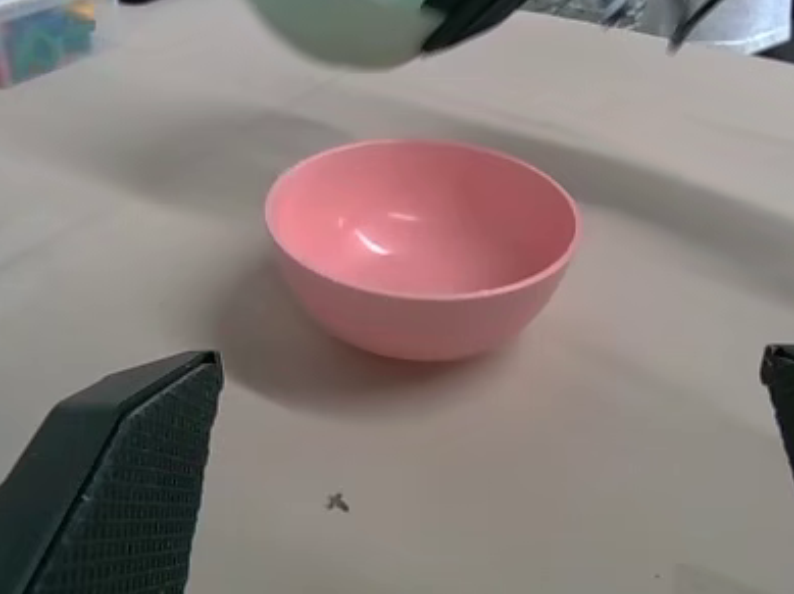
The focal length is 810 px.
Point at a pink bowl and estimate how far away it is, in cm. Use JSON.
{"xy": [423, 250], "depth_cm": 39.9}
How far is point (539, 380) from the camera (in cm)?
34.4
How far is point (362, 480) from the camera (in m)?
0.295
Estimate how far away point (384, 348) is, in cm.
33.0
